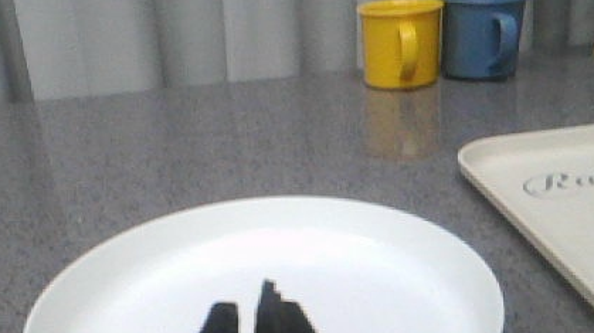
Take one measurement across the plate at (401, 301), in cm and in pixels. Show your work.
Real span ≈ 17.7 cm
Edge pixels: (26, 325), (503, 315)
Span in the image = √((503 - 26)² + (325 - 315)²) = 477 px
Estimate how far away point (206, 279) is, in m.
0.333
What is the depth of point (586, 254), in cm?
31.9
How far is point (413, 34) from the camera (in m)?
0.590
